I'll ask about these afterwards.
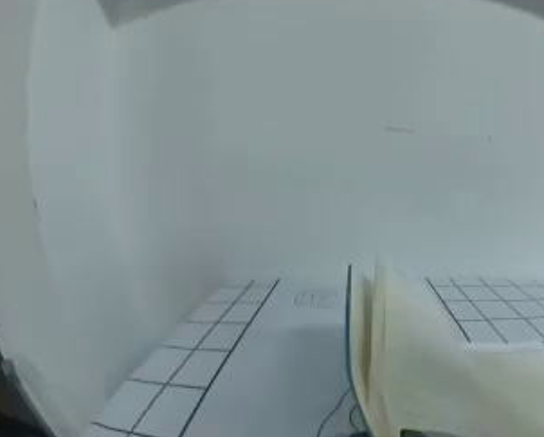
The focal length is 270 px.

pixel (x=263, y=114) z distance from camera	21 inches
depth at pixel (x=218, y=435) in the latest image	8 inches
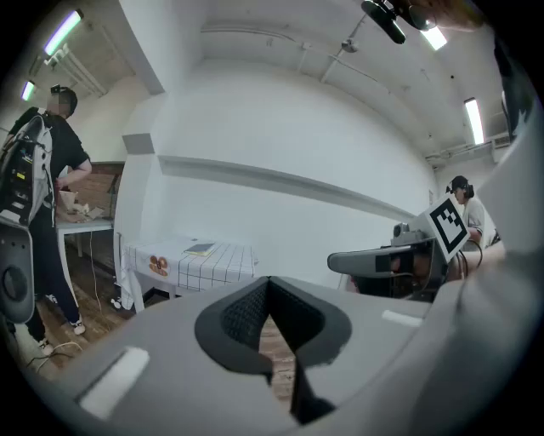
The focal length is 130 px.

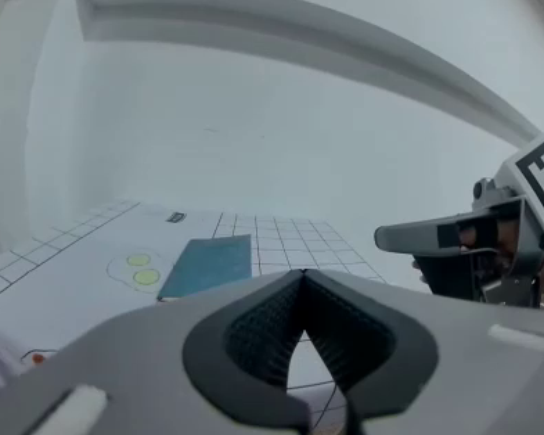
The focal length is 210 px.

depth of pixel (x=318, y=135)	28 inches
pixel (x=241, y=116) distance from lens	26 inches
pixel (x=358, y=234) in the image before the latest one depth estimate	59 inches
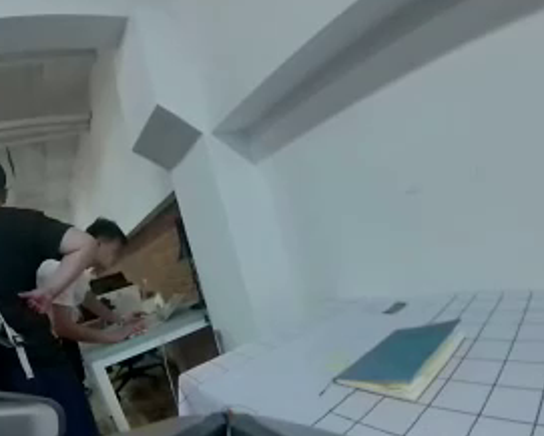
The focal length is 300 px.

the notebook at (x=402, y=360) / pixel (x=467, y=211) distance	17 inches
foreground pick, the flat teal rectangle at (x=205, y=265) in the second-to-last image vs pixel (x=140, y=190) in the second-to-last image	the flat teal rectangle at (x=205, y=265) in the second-to-last image
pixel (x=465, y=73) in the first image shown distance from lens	16 inches
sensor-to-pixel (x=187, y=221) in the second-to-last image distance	25 inches
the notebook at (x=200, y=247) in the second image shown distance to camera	33 inches
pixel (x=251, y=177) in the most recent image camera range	48 inches
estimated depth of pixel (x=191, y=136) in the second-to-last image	26 inches
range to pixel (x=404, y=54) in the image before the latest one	22 inches
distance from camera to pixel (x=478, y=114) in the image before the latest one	30 inches
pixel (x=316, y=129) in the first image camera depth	20 inches
